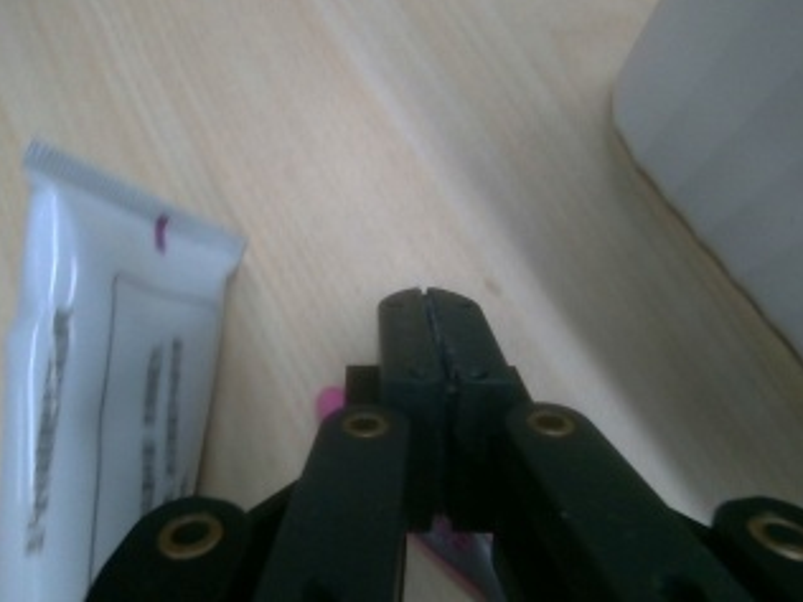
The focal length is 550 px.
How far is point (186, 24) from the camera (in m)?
0.142
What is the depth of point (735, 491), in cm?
10.9
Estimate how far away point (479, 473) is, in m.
0.076
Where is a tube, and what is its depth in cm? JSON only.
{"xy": [107, 374], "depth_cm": 8.1}
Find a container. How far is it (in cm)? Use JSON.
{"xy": [789, 184], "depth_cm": 9.7}
